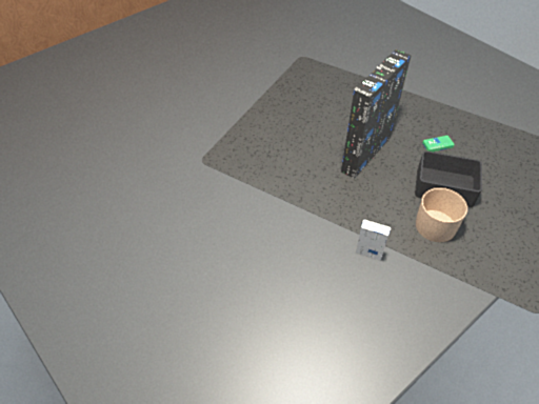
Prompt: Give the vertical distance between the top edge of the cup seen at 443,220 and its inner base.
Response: ~0.06 m

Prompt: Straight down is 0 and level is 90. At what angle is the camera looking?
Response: ~40°

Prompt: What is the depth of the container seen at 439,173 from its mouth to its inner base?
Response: ~0.04 m

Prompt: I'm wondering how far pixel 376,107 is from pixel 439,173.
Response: ~0.21 m

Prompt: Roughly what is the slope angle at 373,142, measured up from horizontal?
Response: ~90°

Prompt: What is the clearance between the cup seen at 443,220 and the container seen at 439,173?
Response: ~0.02 m

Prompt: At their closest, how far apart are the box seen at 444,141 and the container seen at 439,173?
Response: ~0.04 m

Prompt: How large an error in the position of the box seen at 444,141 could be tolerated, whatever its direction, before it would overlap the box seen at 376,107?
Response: ~0.06 m

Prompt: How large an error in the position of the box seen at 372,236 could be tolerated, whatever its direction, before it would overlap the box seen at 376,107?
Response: ~0.15 m

